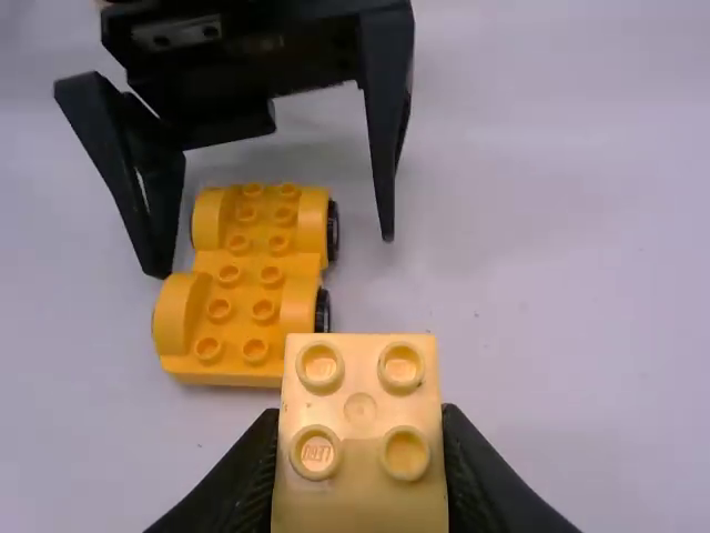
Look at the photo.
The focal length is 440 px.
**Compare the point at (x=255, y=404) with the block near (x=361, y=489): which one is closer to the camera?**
It's the block near (x=361, y=489).

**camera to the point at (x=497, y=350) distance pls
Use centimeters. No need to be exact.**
The depth is 17 centimeters.

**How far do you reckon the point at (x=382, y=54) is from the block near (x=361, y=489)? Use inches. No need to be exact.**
The distance is about 5 inches.

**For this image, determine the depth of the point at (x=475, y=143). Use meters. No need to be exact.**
0.26 meters or so.

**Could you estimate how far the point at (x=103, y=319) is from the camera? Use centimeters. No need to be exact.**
It's roughly 18 centimeters from the lens.

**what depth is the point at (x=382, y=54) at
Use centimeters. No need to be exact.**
Its depth is about 15 centimeters.

